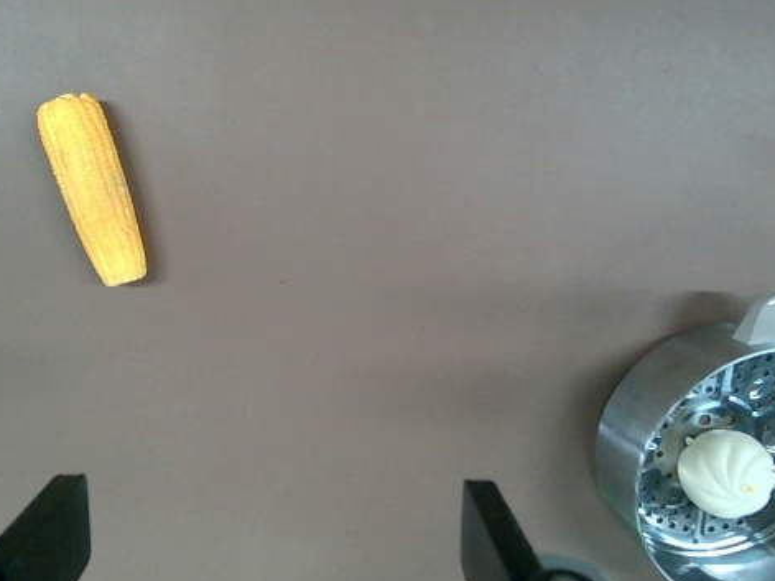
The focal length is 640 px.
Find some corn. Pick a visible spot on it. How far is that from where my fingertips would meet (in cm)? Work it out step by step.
Where the fingertips would meet: at (281, 494), depth ≈ 16.4 cm
Corn: at (73, 124), depth ≈ 48.6 cm
Forward = object depth - fingertip depth = 48.6 - 16.4 = 32.2 cm
Right of the fingertips ≈ -18.1 cm
Down from the fingertips ≈ -16.6 cm
Total distance = √(forward² + right² + down²) = √(32.2² + (-18.1)² + (-16.6)²) = 40.5 cm
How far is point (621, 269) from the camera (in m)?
0.56
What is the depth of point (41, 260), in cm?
54.3
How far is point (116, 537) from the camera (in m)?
0.59
